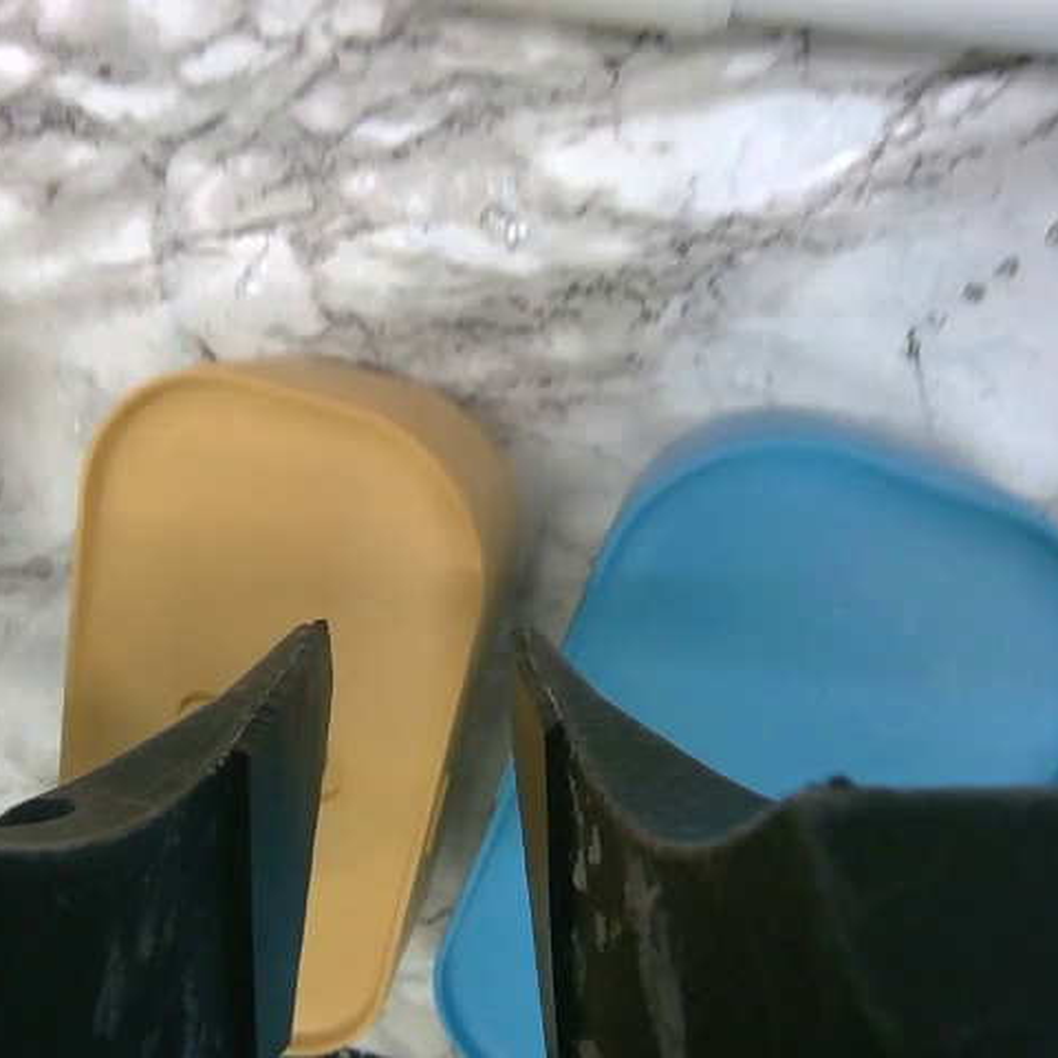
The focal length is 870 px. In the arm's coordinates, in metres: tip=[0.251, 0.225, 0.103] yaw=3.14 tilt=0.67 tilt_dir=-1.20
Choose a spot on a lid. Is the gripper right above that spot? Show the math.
Lid: at (814, 605)
Going straight down, the gripper lands at: (477, 581)
Offset right in the image ≈ 0.068 m
Offset up in the image ≈ -0.002 m
Image right, in the arm's axes = (cos(yaw), sin(yaw)) = (cos(3.14), sin(3.14)) = (-1.000, 0.002)
Image up, in the arm's axes = (-sin(yaw), cos(yaw)) = (-0.002, -1.000)
Move = offset right × image right + offset up × image up = 0.068 × (-1.000, 0.002) + (-0.002) × (-0.002, -1.000) = (-0.068, 0.002) m
Target = tip + move = (0.251, 0.225) + (-0.068, 0.002) = (0.183, 0.227) m
Distance to move = √((-0.068)² + 0.002²) = 0.068 m
Lined up (within 0.02 m)? 0.068 ≥ 0.02, so no
